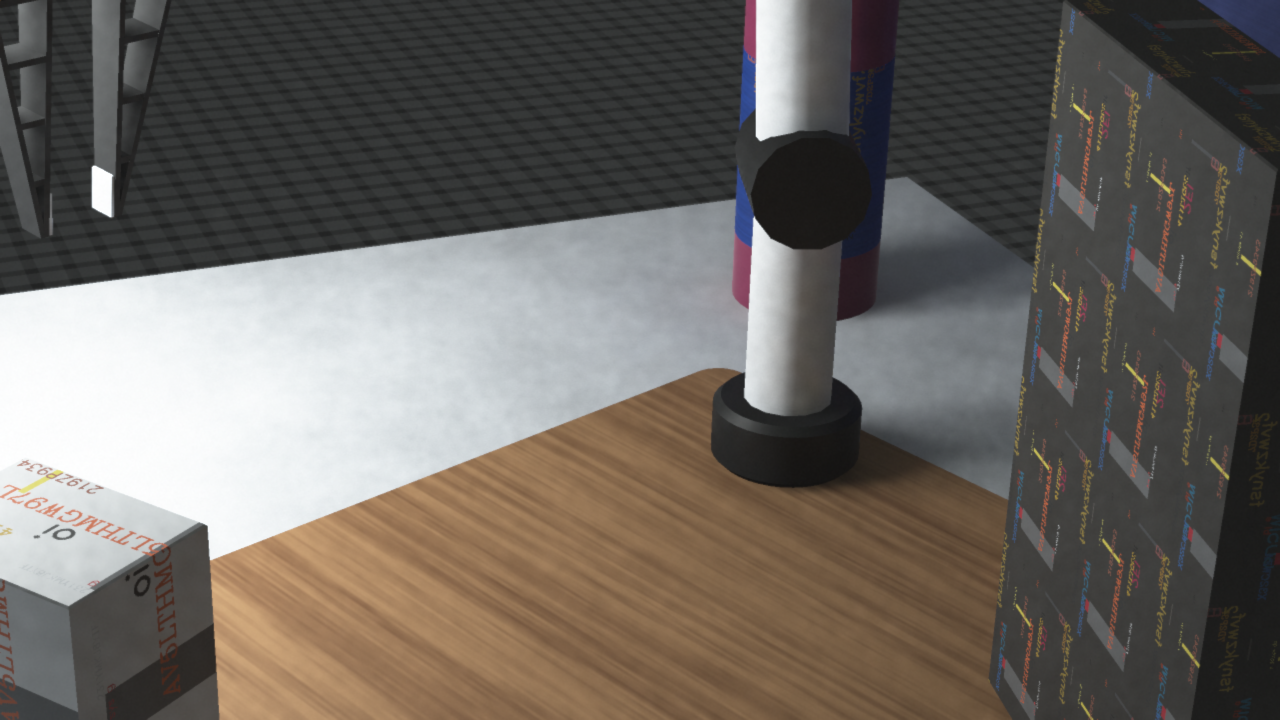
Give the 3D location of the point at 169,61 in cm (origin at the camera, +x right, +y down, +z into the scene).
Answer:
(-86.4, -54.8, 424.9)

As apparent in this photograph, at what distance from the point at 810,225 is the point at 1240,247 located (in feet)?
1.267

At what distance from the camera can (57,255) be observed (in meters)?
3.428

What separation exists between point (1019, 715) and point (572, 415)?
0.351 metres

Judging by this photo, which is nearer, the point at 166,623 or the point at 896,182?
the point at 166,623

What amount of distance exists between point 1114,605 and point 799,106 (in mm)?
331

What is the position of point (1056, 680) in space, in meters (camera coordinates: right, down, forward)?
(0.170, 0.131, 0.947)

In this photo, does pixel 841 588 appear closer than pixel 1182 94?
No

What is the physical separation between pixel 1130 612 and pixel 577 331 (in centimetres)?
54.4

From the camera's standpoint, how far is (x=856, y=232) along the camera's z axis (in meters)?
1.355

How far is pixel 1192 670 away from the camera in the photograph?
817mm

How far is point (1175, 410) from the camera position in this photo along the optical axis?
2.680 ft

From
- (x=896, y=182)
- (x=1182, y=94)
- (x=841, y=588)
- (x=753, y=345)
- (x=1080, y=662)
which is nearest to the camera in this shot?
(x=1182, y=94)

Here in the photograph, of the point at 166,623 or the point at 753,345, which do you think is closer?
the point at 166,623

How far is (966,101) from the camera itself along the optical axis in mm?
4171

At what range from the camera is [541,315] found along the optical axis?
4.497ft

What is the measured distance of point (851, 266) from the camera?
1.364 meters

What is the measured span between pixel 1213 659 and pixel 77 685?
0.390 meters

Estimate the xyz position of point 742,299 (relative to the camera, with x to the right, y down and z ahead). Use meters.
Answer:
(0.062, -0.036, 1.390)

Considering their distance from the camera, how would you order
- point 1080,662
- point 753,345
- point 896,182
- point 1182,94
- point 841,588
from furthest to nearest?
point 896,182, point 753,345, point 841,588, point 1080,662, point 1182,94

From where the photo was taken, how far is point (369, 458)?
1204 mm

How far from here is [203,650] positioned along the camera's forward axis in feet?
2.706

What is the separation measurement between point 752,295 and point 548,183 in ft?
8.520
